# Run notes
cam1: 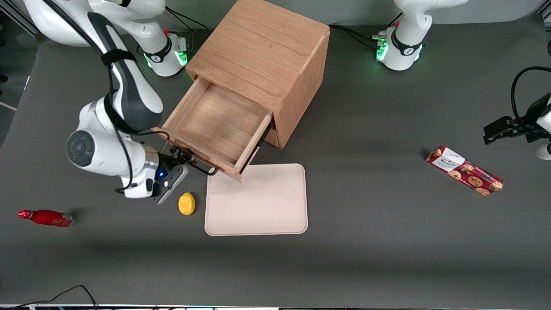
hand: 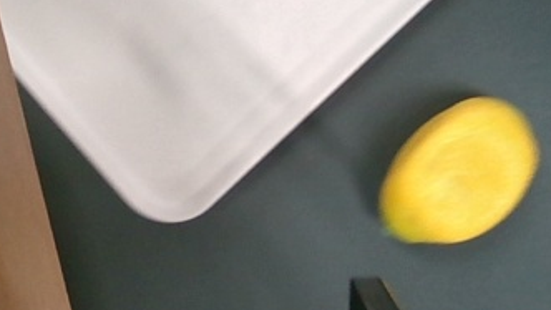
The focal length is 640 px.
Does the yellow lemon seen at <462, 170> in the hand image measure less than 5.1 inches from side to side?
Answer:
Yes.
